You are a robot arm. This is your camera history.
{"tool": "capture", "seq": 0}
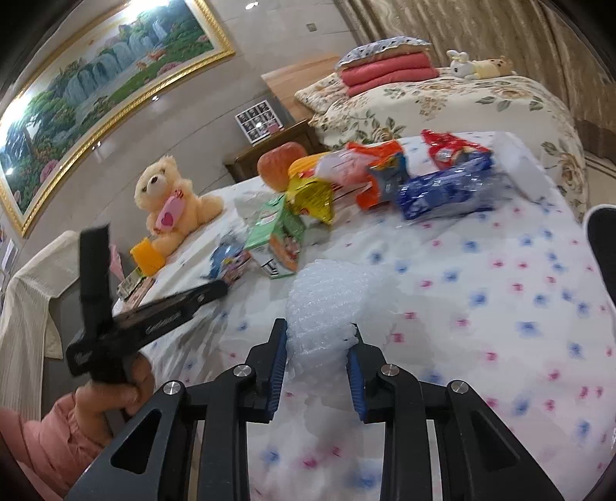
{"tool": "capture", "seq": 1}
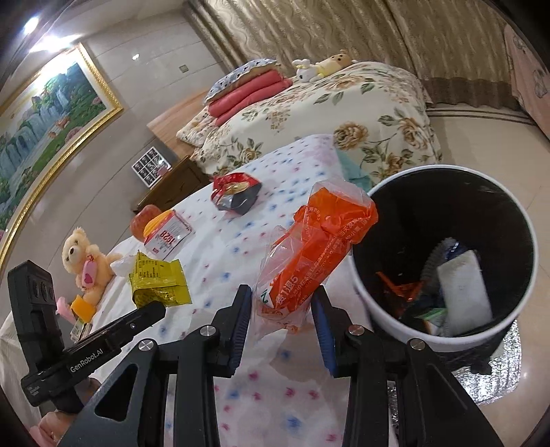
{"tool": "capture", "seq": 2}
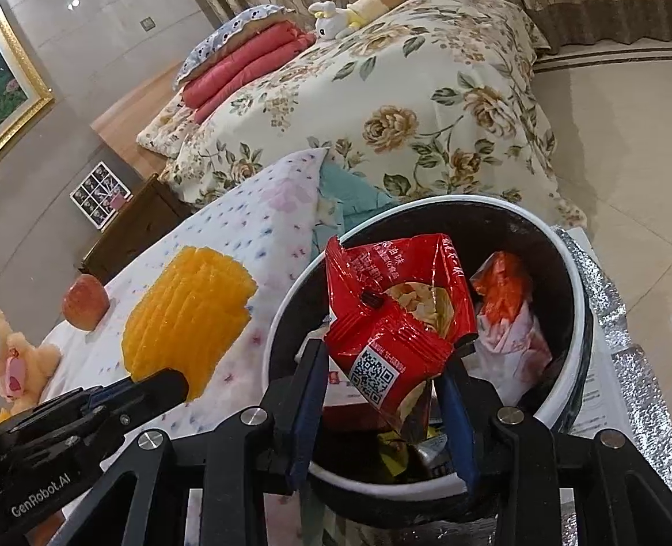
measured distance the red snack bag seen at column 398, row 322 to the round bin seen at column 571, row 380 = 9 cm.
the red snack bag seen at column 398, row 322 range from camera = 11 cm.
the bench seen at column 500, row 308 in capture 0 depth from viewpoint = 11 cm.
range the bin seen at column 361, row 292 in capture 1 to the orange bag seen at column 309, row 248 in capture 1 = 7 cm.
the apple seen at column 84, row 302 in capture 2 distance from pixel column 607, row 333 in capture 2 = 74 cm.
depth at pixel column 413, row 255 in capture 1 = 27 cm.
